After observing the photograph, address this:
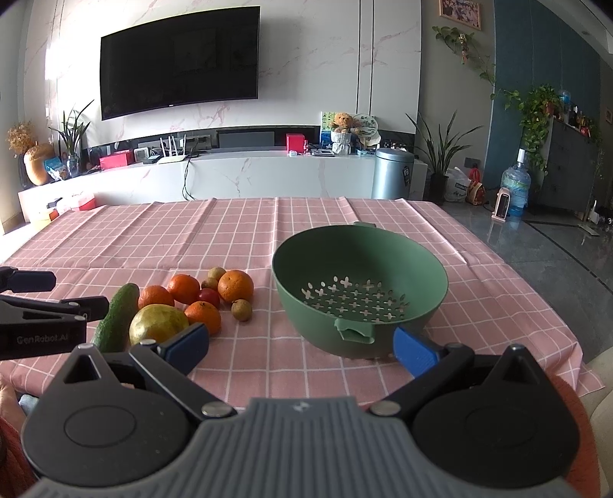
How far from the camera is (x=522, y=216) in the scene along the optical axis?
1987 mm

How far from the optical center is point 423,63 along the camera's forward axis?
1.704m

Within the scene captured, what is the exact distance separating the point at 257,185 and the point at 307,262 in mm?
1586

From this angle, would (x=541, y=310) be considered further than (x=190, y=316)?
Yes

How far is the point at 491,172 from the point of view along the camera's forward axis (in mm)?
2166

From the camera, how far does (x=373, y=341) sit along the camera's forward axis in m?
0.227

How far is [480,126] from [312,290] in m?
2.510

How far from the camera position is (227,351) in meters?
0.300

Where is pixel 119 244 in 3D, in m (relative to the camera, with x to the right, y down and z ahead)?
(-0.378, -0.029, 0.510)

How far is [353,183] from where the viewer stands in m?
1.892

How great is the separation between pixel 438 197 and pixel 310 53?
1.438m

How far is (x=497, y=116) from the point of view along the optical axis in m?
1.889

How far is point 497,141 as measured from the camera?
201.8 cm

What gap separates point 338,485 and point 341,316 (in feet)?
1.048

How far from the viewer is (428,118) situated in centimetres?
192.7

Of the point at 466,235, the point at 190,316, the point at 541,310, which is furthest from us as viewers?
the point at 466,235

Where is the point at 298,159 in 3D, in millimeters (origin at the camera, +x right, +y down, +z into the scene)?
(-22, -641, 1799)

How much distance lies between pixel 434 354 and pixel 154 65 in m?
2.222

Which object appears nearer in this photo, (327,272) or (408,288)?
(408,288)

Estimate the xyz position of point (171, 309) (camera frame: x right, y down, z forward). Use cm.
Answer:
(-13.7, 5.4, 27.6)

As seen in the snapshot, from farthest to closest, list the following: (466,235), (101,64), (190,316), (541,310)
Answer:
(101,64), (466,235), (541,310), (190,316)

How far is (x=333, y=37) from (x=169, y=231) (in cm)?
187.8

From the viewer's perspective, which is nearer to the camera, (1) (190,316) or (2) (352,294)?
(1) (190,316)
